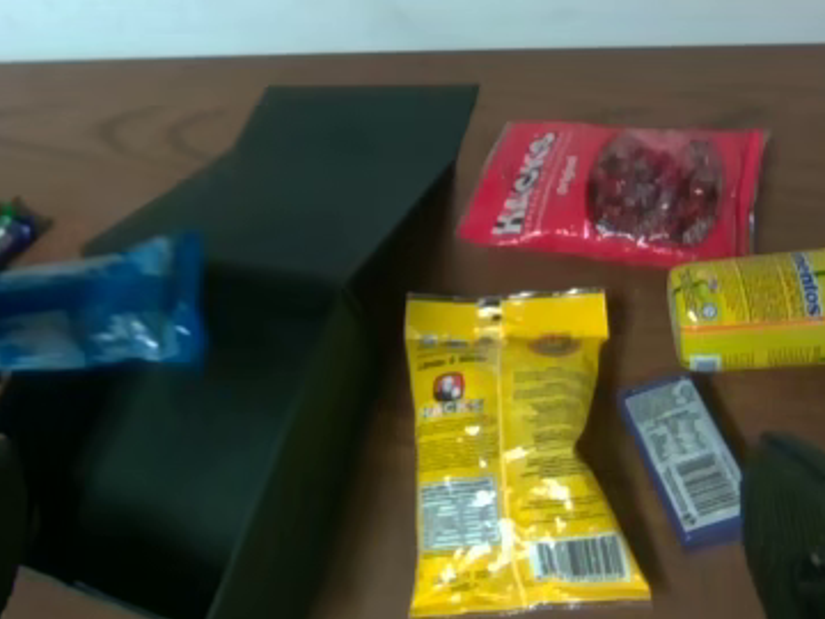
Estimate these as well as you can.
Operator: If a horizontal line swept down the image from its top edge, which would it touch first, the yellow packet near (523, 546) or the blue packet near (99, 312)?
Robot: the blue packet
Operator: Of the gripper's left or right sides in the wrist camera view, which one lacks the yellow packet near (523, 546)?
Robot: left
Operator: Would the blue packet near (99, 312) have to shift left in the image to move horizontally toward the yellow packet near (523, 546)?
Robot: no
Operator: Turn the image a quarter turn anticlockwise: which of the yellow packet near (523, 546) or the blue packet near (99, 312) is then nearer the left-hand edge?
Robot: the blue packet
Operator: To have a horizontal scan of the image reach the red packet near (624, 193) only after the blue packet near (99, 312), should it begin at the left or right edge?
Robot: left
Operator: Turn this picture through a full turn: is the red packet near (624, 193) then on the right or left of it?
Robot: right
